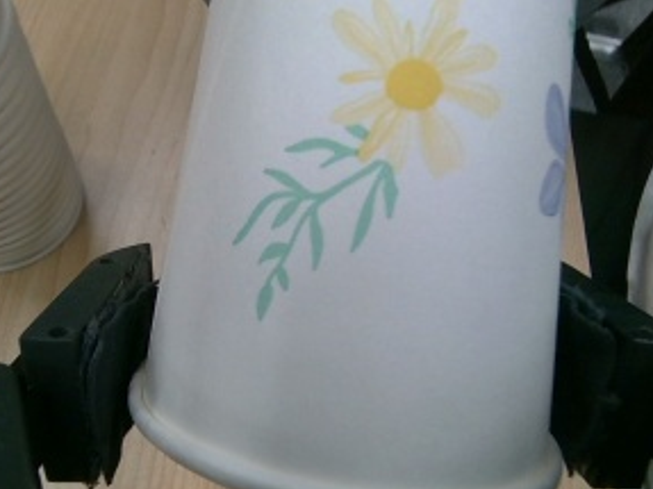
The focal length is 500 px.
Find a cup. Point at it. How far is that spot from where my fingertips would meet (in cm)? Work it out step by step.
Where the fingertips would meet: at (314, 279), depth: about 11.2 cm
Cup: at (358, 260), depth: about 6.3 cm
Ahead = object depth - fingertip depth = 6.3 - 11.2 = -4.9 cm
Right of the fingertips: about 0.1 cm
Down from the fingertips: about -0.3 cm
Total distance = sqrt(ahead^2 + right^2 + down^2) = sqrt((-4.9)^2 + 0.1^2 + (-0.3)^2) = 4.9 cm
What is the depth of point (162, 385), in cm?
7.6
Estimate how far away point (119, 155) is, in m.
0.237
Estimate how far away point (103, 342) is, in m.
0.075
